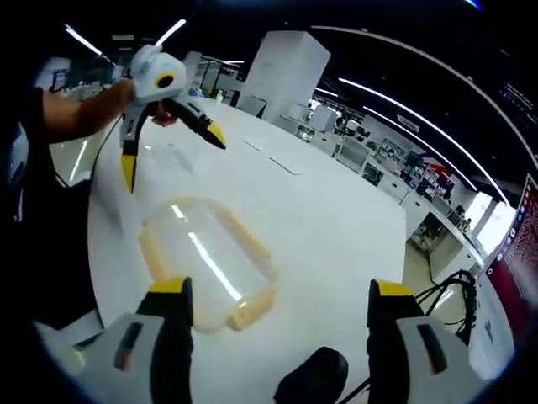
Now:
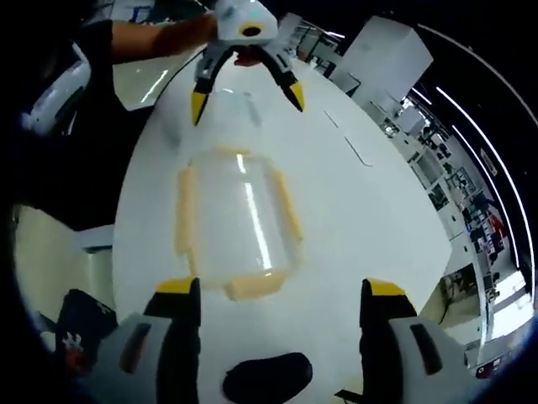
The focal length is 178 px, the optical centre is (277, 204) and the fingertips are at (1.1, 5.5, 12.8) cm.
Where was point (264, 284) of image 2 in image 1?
[258, 305]
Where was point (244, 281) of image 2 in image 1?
[240, 309]
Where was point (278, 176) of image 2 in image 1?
[228, 213]
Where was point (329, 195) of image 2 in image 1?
[277, 212]
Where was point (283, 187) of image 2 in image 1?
[236, 221]
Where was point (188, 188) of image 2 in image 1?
[152, 246]
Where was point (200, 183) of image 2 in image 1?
[161, 237]
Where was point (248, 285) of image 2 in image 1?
[245, 311]
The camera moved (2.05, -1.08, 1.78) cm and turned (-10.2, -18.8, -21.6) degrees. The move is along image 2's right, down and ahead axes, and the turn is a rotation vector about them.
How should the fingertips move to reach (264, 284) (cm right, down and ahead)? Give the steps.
Same point in image 1: (258, 305)
Lens distortion: too large to triangulate
Depth ≈ 18.9 cm
Right of the camera ≈ -1.5 cm
Down from the camera ≈ 9.2 cm
From the fingertips = (right, down, depth) − fingertips = (-1.5, 9.2, 18.9) − (1.1, 5.5, 12.8) = (-2.6, 3.7, 6.1) cm
Would closing now pinch that exact spot? no
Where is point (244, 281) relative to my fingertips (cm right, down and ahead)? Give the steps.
Same point in image 1: (240, 309)
Lens distortion: too large to triangulate
Depth ≈ 17.9 cm
Right of the camera ≈ -3.7 cm
Down from the camera ≈ 8.5 cm
From the fingertips = (right, down, depth) − fingertips = (-3.7, 8.5, 17.9) − (1.1, 5.5, 12.8) = (-4.8, 3.0, 5.1) cm
Would closing now pinch that exact spot? no
